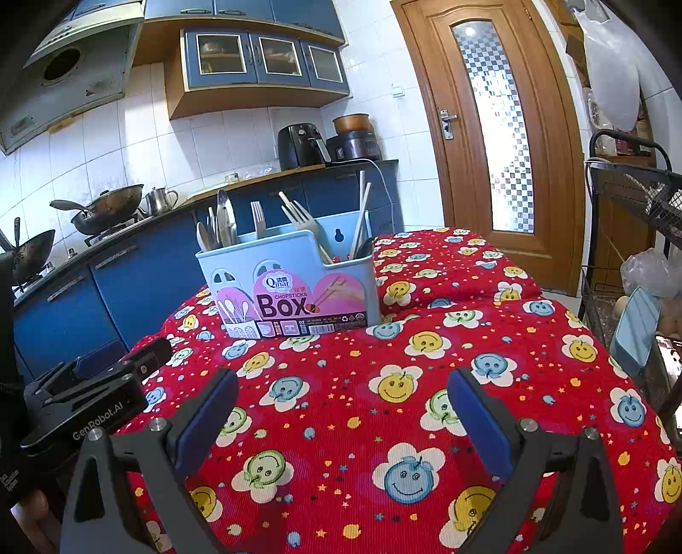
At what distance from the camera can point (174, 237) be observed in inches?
26.45

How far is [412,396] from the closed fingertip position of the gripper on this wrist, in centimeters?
6.9

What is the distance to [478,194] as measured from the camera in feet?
4.12

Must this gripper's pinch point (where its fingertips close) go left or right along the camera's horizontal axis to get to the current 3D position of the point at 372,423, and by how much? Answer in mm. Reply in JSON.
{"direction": "right", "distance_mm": 19}

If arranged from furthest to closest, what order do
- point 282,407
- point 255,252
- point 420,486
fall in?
1. point 255,252
2. point 282,407
3. point 420,486

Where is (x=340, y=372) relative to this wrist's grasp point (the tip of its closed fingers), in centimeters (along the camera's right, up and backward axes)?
(-0.2, -2.5, -7.7)

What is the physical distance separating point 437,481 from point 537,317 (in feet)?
0.61

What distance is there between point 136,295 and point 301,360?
2.254 feet

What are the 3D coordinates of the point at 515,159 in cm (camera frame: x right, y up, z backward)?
(92.1, 72.3, -101.6)

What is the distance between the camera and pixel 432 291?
301 mm

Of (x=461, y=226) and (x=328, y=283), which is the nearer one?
(x=328, y=283)

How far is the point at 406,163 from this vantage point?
1.45 m

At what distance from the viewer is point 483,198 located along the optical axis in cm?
124.7

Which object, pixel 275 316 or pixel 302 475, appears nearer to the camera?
pixel 302 475

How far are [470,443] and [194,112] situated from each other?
157.5cm

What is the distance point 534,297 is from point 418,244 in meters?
0.24

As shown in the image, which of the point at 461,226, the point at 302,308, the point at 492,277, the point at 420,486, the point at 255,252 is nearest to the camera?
the point at 420,486

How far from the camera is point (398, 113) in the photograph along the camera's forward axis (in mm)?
1294

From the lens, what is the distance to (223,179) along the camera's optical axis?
121.3 centimetres

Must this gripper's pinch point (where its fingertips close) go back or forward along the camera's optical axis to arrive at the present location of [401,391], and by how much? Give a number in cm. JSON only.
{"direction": "forward", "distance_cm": 4.4}

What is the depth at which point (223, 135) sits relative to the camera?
44.99 inches

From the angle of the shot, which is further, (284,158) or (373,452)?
(284,158)

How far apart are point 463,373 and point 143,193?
54.47 inches

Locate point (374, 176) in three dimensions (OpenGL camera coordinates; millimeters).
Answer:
(184, 675, -1355)

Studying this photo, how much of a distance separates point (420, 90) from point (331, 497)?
1.71 m

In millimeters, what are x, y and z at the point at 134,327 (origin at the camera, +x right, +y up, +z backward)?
(-630, -96, -607)

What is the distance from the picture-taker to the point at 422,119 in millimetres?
1230
